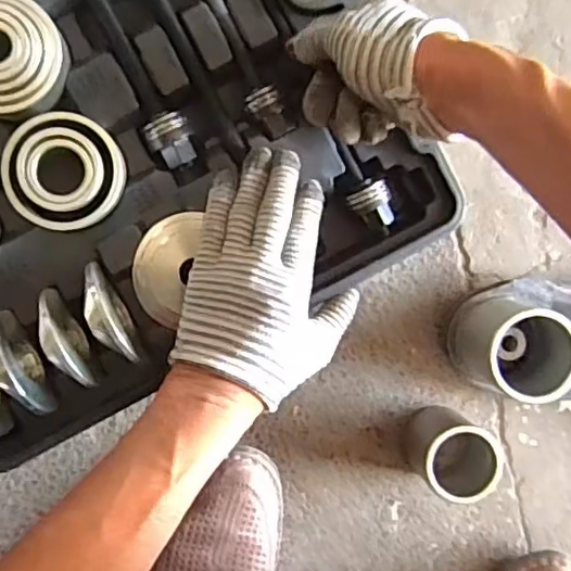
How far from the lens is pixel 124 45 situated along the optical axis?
1.459ft

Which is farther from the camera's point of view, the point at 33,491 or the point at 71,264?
the point at 33,491

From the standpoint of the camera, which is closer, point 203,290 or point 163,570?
point 203,290

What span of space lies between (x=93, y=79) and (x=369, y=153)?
7.98 inches

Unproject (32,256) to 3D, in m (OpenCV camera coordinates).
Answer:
(-0.180, -0.021, 0.453)

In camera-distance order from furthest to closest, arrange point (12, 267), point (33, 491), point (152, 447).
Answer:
1. point (33, 491)
2. point (12, 267)
3. point (152, 447)

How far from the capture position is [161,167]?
1.518 feet

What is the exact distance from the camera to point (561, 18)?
525 mm

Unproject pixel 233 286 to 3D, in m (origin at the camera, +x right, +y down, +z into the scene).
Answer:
(-0.034, 0.000, 0.420)

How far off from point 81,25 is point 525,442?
18.65 inches

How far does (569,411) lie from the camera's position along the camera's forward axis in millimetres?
556

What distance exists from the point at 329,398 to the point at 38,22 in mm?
347

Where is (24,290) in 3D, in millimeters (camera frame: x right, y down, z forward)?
(-185, 3, 453)

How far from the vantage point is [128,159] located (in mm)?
474

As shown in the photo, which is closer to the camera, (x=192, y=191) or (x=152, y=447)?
(x=152, y=447)

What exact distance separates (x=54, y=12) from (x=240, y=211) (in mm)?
189

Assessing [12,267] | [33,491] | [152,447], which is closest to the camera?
[152,447]

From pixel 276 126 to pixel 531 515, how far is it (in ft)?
1.246

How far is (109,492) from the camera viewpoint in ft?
1.228

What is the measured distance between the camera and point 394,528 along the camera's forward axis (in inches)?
21.48

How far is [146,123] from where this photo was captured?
456 millimetres

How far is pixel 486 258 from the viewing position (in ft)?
1.758

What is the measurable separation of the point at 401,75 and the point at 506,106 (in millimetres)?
63
